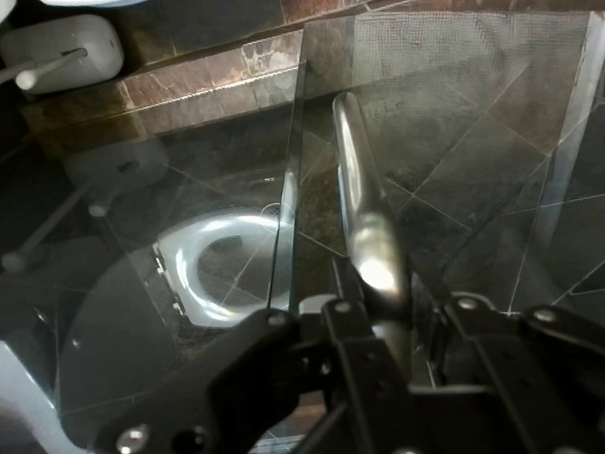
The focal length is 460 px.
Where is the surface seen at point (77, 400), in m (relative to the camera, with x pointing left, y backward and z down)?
(0.418, -0.854, 0.322)

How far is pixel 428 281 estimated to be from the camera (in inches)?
5.65

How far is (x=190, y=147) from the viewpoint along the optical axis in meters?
1.275

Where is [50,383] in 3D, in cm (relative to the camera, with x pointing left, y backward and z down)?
(44.1, -80.3, 27.3)

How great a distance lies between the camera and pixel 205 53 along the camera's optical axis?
1175 millimetres

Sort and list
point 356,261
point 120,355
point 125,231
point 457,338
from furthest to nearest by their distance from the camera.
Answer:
point 125,231 > point 120,355 > point 356,261 > point 457,338

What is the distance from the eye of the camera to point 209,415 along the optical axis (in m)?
0.087

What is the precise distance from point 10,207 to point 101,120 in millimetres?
307

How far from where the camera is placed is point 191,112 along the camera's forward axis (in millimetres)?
1167

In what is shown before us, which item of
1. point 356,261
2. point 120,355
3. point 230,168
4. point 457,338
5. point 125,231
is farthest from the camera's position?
point 230,168

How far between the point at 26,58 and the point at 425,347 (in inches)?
50.81

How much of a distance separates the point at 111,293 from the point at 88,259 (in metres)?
0.095

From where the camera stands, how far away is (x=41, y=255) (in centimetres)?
101.1

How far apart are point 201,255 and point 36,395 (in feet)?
1.619

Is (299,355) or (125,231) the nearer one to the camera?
(299,355)

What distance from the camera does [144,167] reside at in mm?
1289

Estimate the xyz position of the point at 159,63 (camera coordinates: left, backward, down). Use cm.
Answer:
(39.4, -126.8, -44.9)

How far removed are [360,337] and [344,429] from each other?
2.4 cm

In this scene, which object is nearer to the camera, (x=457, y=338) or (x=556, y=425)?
(x=556, y=425)

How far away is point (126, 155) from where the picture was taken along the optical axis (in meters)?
1.262

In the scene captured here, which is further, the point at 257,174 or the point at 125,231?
the point at 257,174

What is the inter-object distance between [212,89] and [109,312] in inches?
22.67

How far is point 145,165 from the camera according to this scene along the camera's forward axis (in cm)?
128.8
